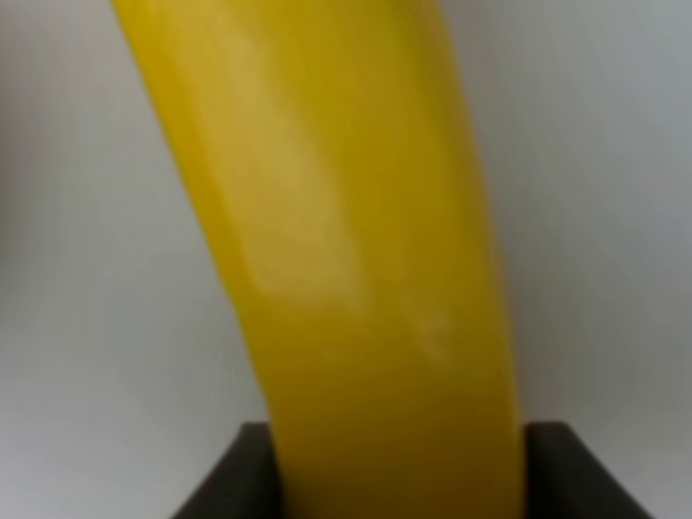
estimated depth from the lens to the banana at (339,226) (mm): 87
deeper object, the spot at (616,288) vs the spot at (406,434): spot at (616,288)
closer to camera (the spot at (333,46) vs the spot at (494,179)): spot at (333,46)
